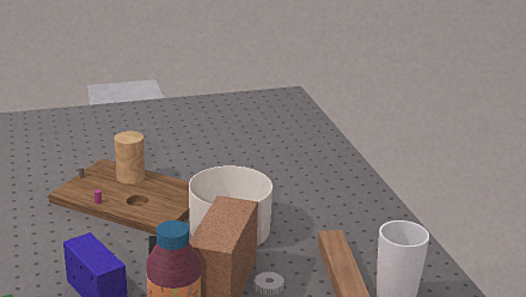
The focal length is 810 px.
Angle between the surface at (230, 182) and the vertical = 1 deg
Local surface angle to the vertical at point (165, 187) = 90 deg
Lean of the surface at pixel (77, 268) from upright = 0 deg
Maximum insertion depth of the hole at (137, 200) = 1.0 cm
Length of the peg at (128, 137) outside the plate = 5.7 cm
